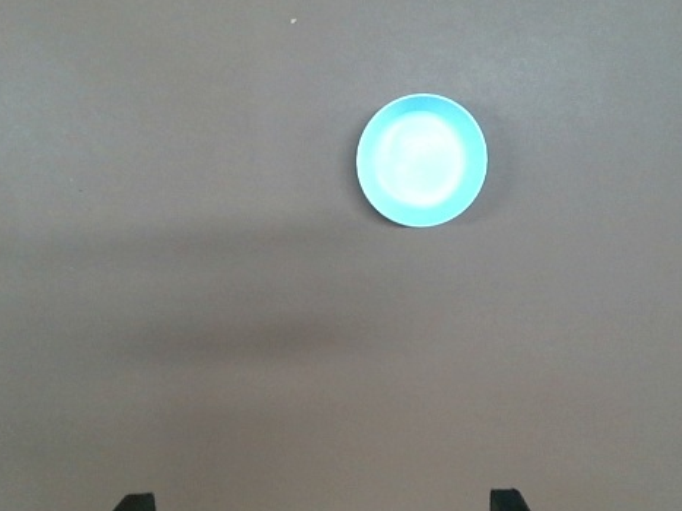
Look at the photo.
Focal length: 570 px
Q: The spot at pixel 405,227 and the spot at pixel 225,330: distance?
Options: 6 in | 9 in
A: 9 in
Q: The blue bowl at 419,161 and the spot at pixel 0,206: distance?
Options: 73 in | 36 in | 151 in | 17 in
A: 17 in
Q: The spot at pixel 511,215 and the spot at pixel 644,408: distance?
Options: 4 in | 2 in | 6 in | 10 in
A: 10 in
